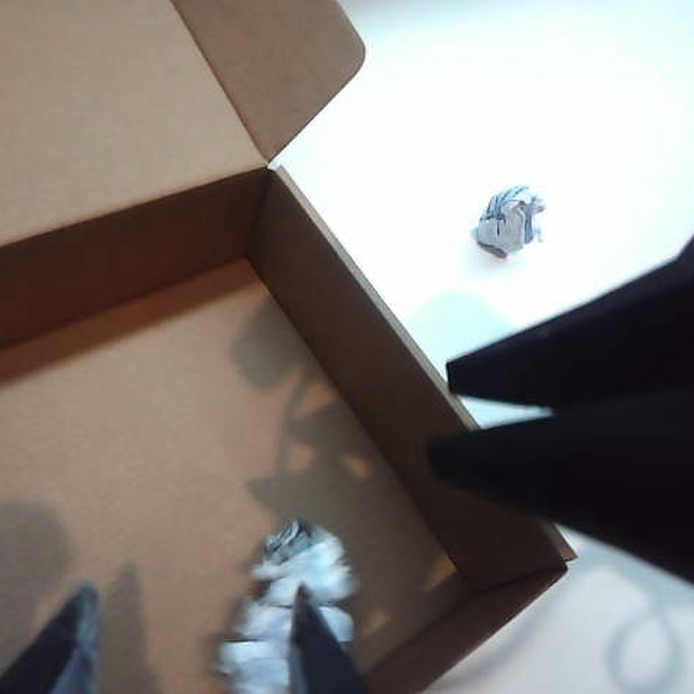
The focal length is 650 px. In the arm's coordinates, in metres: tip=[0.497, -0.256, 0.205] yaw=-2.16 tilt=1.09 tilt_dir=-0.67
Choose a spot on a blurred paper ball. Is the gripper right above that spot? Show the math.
Blurred paper ball: pixel (276, 609)
Where the gripper would land: below the picture
Gap right in the picture ≈ 0.040 m
Gap up in the picture ≈ 0.032 m
Picture right, in the arm's axes = (cos(yaw), sin(yaw)) = (cos(-2.16), sin(-2.16)) = (-0.556, -0.831)
Picture up, in the arm's axes = (-sin(yaw), cos(yaw)) = (0.831, -0.556)
Move = gap right × picture right + gap up × picture up = 0.040 × (-0.556, -0.831) + 0.032 × (0.831, -0.556) = (0.004, -0.051) m
Goal = tip + move = (0.497, -0.256) + (0.004, -0.051) = (0.501, -0.307) m
Length of the move = √(0.004² + (-0.051)²) = 0.051 m
Lined up (within 0.02 m)? 0.051 ≥ 0.02, so no
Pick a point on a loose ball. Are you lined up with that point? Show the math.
Loose ball: pixel (508, 220)
Where the gripper would land: below the picture
Gap right in the picture ≈ 0.158 m
Gap up in the picture ≈ 0.227 m
Picture right, in the arm's axes = (cos(yaw), sin(yaw)) = (cos(-2.16), sin(-2.16)) = (-0.556, -0.831)
Picture up, in the arm's axes = (-sin(yaw), cos(yaw)) = (0.831, -0.556)
Move = gap right × picture right + gap up × picture up = 0.158 × (-0.556, -0.831) + 0.227 × (0.831, -0.556) = (0.101, -0.258) m
Goal = tip + move = (0.497, -0.256) + (0.101, -0.258) = (0.598, -0.514) m
Length of the move = √(0.101² + (-0.258)²) = 0.277 m
Lined up (within 0.02 m)? 0.277 ≥ 0.02, so no
